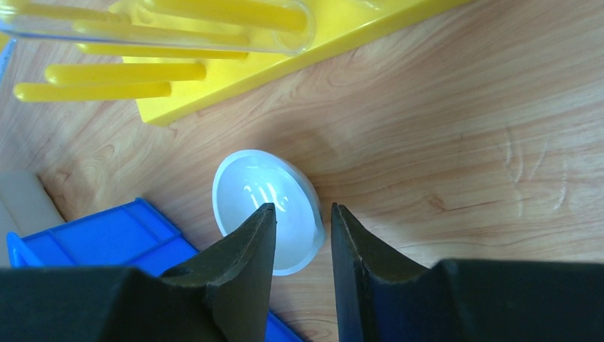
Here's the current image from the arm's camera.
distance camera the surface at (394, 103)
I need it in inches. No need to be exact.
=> about 5 inches
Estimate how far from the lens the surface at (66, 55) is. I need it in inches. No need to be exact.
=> about 11 inches
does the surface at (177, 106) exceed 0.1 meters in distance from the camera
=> yep
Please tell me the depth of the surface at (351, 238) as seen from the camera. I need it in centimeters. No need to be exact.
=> about 10 centimeters
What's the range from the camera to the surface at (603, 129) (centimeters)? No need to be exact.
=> about 10 centimeters
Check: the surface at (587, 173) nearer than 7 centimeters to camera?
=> nope
